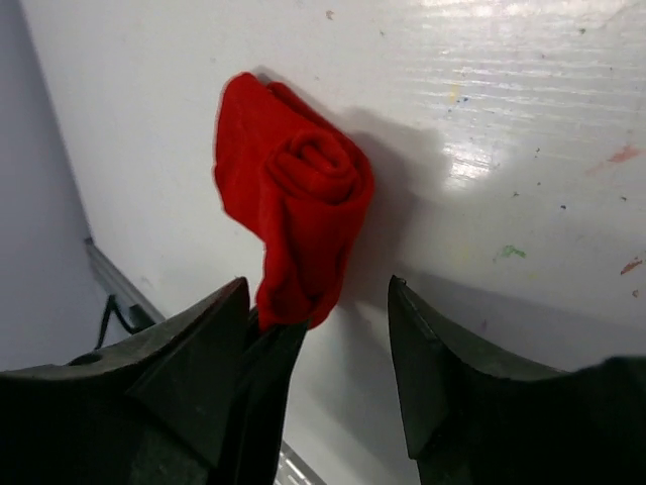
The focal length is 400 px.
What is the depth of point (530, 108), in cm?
10.4
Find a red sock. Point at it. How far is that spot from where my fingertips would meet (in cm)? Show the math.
Where the fingertips would meet: at (316, 289), depth: about 14.9 cm
Red sock: at (295, 181), depth: about 13.4 cm
Ahead = object depth - fingertip depth = 13.4 - 14.9 = -1.5 cm
Right of the fingertips: about -0.7 cm
Down from the fingertips: about -3.8 cm
Total distance = sqrt(ahead^2 + right^2 + down^2) = sqrt((-1.5)^2 + (-0.7)^2 + (-3.8)^2) = 4.1 cm
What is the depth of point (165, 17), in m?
0.23
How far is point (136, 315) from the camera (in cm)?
47.8
